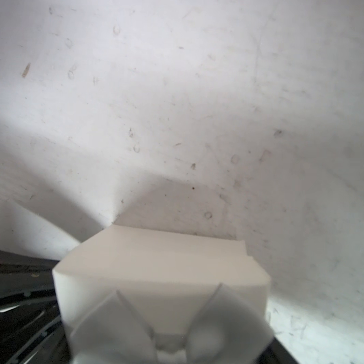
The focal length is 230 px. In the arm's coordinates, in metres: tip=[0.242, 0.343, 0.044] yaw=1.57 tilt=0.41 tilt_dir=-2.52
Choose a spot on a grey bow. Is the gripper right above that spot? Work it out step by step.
Grey bow: at (169, 334)
Where the gripper would land: (163, 327)
Gap right in the picture: about 0.006 m
Gap up in the picture: about 0.012 m (measured in the arm's xy plane; from this camera angle, the point appears below the landing spot)
Picture right, in the arm's axes = (cos(yaw), sin(yaw)) = (cos(1.57), sin(1.57)) = (0.001, 1.000)
Picture up, in the arm's axes = (-sin(yaw), cos(yaw)) = (-1.000, 0.001)
Move = gap right * picture right + gap up * picture up = 0.006 * (0.001, 1.000) + 0.012 * (-1.000, 0.001) = (-0.012, 0.006) m
New position = tip + move = (0.242, 0.343) + (-0.012, 0.006) = (0.230, 0.349) m
Length of the move = sqrt((-0.012)^2 + 0.006^2) = 0.013 m
Lined up (within 0.02 m)? 0.013 < 0.02, so yes
